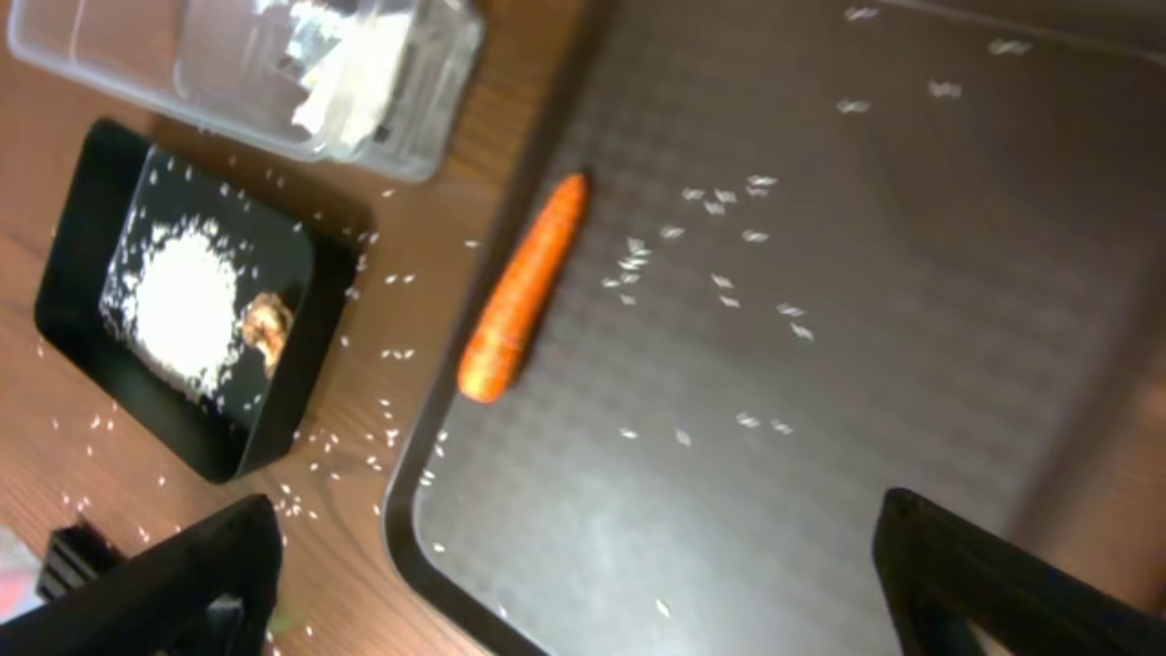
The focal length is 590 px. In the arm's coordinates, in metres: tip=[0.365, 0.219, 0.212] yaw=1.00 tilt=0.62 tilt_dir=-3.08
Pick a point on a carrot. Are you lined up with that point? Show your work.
Carrot: pixel (492, 361)
Where the gripper would land if lowered vertically: (749, 420)
Gap right in the picture ≈ -0.133 m
Gap up in the picture ≈ 0.028 m
Picture right, in the arm's axes = (cos(yaw), sin(yaw)) = (cos(1.00), sin(1.00)) = (0.540, 0.841)
Picture up, in the arm's axes = (-sin(yaw), cos(yaw)) = (-0.841, 0.540)
Move = gap right × picture right + gap up × picture up = -0.133 × (0.540, 0.841) + 0.028 × (-0.841, 0.540) = (-0.095, -0.097) m
Target = tip + move = (0.365, 0.219) + (-0.095, -0.097) = (0.270, 0.122) m
Distance to move = √((-0.095)² + (-0.097)²) = 0.136 m
Lined up (within 0.02 m)? 0.136 ≥ 0.02, so no
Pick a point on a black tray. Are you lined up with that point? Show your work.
Black tray: pixel (228, 438)
Where the gripper would land if lowered vertically: (749, 420)
Gap right in the picture ≈ -0.372 m
Gap up in the picture ≈ -0.031 m
Picture right, in the arm's axes = (cos(yaw), sin(yaw)) = (cos(1.00), sin(1.00)) = (0.540, 0.841)
Picture up, in the arm's axes = (-sin(yaw), cos(yaw)) = (-0.841, 0.540)
Move = gap right × picture right + gap up × picture up = -0.372 × (0.540, 0.841) + (-0.031) × (-0.841, 0.540) = (-0.175, -0.330) m
Target = tip + move = (0.365, 0.219) + (-0.175, -0.330) = (0.190, -0.111) m
Distance to move = √((-0.175)² + (-0.330)²) = 0.374 m
Lined up (within 0.02 m)? 0.374 ≥ 0.02, so no
